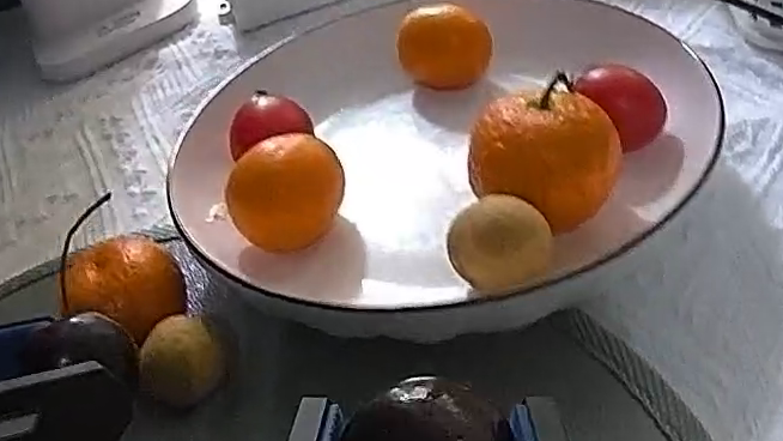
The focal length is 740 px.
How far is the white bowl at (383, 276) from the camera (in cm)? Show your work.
True size ≈ 16.9 cm
Edge pixels: (170, 206), (724, 126)
Apparent size = √((724 − 170)² + (206 − 126)²) = 560 px
Distance from the camera = focal length × true size ÷ apparent size = 740 × 16.9 ÷ 560 = 22.3 cm
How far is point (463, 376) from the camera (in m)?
0.190
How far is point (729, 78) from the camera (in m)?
0.267
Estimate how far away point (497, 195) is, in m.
0.191
